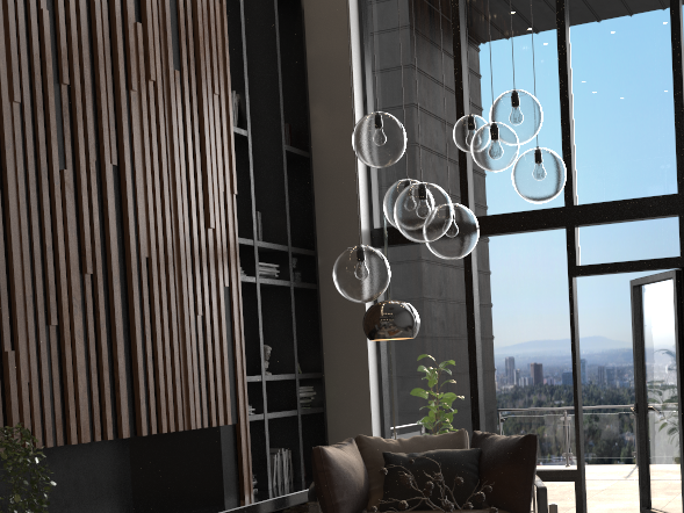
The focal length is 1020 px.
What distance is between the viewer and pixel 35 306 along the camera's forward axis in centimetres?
553

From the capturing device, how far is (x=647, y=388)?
321 inches

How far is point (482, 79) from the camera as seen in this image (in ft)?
27.7

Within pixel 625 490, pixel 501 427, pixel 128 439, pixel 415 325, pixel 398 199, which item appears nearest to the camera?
pixel 398 199

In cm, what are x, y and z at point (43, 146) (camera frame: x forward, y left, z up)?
(572, 159, 57)

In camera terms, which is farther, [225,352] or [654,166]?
[654,166]

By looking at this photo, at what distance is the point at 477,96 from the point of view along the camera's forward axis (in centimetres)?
845

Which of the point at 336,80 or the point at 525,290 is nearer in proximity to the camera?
the point at 525,290

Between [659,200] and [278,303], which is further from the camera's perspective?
[278,303]

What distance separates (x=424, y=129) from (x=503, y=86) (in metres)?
0.74

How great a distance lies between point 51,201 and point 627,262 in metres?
4.21

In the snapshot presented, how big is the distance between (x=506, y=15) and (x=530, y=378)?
2.89 m

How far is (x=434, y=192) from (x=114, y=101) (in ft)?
9.60

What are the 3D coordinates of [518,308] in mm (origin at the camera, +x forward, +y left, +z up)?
(8140, -1420, -412)

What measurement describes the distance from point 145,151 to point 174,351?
1.24m

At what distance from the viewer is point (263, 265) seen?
8.04 metres

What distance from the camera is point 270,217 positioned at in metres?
8.38

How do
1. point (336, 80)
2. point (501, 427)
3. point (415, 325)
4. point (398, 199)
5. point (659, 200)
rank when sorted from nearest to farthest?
point (398, 199)
point (415, 325)
point (659, 200)
point (501, 427)
point (336, 80)

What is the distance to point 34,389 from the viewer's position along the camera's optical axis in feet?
17.8

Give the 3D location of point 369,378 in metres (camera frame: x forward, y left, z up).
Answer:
(8.40, -0.23, -1.01)

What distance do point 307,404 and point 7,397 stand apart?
3.54 metres

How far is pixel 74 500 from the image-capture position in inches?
245

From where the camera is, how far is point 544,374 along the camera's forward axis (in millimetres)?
7989
